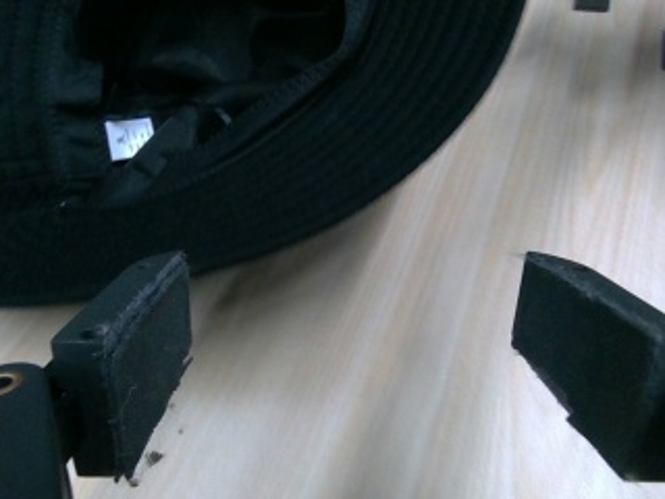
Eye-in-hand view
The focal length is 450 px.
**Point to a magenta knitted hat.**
This photo doesn't show any magenta knitted hat.

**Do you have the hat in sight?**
Yes.

